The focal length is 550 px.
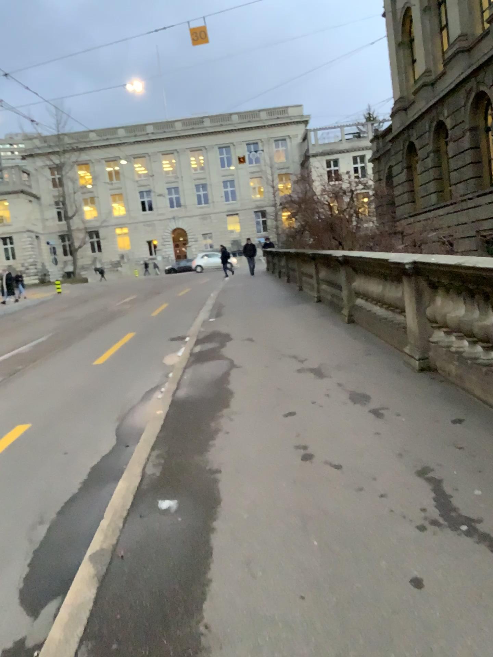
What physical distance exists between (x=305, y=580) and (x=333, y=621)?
27 cm

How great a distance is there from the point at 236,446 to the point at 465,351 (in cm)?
201

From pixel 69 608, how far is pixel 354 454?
188cm

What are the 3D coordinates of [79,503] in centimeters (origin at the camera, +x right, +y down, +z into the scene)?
(-109, 120, 362)

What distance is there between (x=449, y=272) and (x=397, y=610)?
3.19m

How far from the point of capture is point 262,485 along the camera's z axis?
329 centimetres

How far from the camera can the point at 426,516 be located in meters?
2.68

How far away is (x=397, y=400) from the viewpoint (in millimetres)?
4402

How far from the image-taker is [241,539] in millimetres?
2738

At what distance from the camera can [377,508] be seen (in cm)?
282

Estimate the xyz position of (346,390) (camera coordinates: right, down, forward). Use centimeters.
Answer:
(90, 61, 487)

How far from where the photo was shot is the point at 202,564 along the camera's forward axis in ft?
8.44

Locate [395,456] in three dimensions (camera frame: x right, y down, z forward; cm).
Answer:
(92, 83, 338)

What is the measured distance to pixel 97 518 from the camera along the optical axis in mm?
3338

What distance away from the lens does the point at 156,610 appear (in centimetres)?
231

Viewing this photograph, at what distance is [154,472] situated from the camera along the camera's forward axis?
3.73 metres
